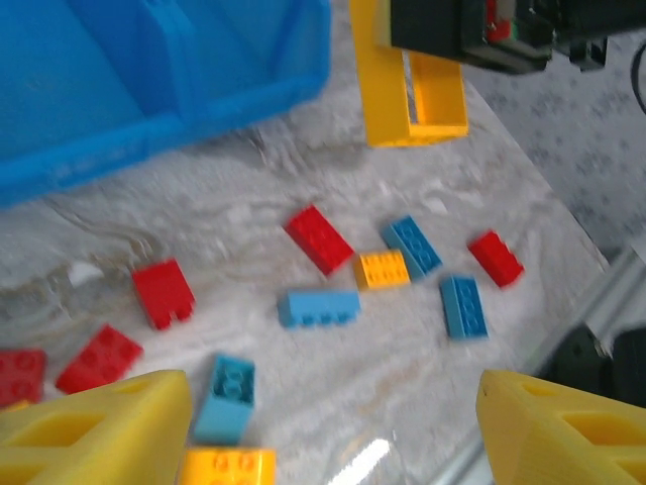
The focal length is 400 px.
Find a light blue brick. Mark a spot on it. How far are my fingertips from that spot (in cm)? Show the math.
Where the fingertips would meet: at (333, 392), depth ≈ 9.3 cm
Light blue brick: at (405, 236), depth ≈ 40.3 cm
Forward = object depth - fingertip depth = 40.3 - 9.3 = 31.0 cm
Right of the fingertips ≈ 7.7 cm
Down from the fingertips ≈ -4.1 cm
Distance = √(forward² + right² + down²) = √(31.0² + 7.7² + (-4.1)²) = 32.2 cm
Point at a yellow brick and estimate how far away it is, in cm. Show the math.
Pixel: (378, 270)
Edge pixels: (355, 273), (406, 266)
Span in the image = √((406 - 355)² + (273 - 266)²) = 51 px
Physical span ≈ 5.2 cm
Depth = focal length · physical span / span in the image = 400 · 5.2 / 51 = 40.8 cm
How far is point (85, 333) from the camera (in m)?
0.277
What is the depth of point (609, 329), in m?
0.507
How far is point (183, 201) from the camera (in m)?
0.346
